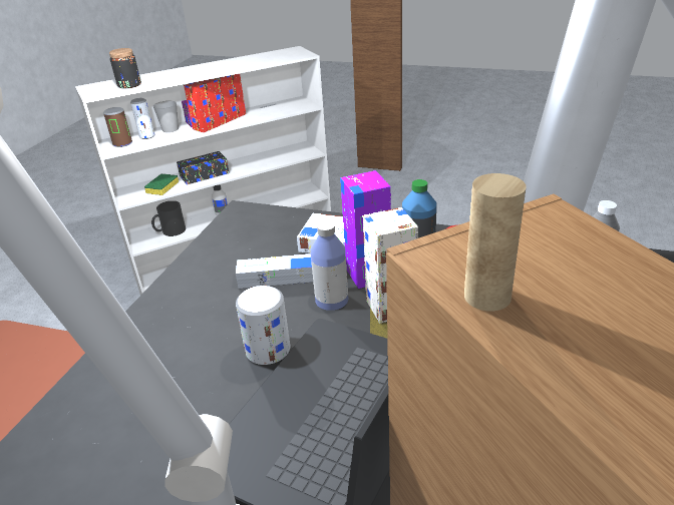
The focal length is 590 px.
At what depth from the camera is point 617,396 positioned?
0.332 m

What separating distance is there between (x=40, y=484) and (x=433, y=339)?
63.6cm

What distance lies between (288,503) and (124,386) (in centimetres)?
31.3

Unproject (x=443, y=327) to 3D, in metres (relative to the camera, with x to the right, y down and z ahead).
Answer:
(0.076, 0.053, 0.415)

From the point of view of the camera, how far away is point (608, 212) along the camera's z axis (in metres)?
1.023

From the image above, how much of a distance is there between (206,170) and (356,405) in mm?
1569

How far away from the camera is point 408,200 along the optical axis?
3.716 feet

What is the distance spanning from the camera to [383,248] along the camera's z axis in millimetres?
934

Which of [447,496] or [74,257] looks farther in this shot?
[447,496]

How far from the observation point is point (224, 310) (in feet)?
3.536

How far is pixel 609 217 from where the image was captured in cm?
102.8

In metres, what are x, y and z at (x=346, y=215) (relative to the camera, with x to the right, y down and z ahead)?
(0.018, -0.066, 1.064)

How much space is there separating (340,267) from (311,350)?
0.154m

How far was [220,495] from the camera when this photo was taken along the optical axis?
2.031ft

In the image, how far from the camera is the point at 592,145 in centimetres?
57.9

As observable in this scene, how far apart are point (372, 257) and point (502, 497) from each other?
58.6 centimetres

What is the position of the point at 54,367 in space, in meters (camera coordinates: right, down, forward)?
(-0.772, 0.315, 1.644)

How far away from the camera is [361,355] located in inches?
36.88

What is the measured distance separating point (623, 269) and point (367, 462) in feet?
1.075
